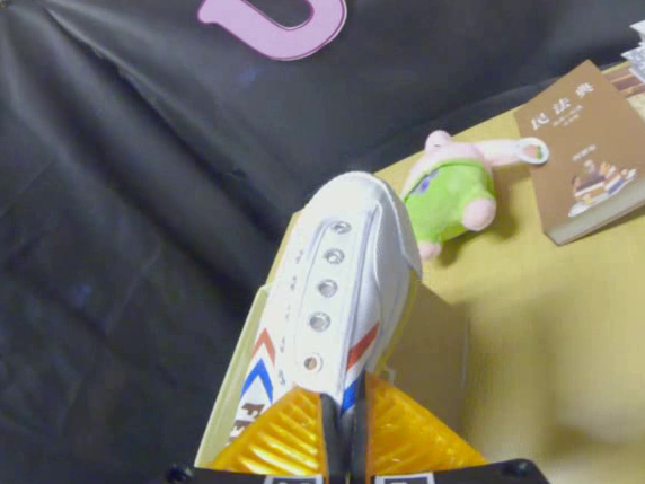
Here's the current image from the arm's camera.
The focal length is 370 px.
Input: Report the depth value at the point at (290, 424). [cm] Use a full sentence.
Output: In this image, the depth of the point at (290, 424) is roughly 10.5 cm.
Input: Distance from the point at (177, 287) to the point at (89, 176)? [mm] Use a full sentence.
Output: The direct distance between the point at (89, 176) and the point at (177, 287) works out to 402 mm.
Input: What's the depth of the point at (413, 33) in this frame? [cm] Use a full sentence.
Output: Looking through the camera, the point at (413, 33) is about 62.8 cm away.
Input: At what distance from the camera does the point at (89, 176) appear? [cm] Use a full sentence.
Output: The point at (89, 176) sits 80.4 cm from the camera.
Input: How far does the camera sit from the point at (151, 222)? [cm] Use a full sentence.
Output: The point at (151, 222) appears at a camera distance of 88.0 cm.
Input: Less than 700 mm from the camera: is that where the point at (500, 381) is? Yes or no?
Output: Yes
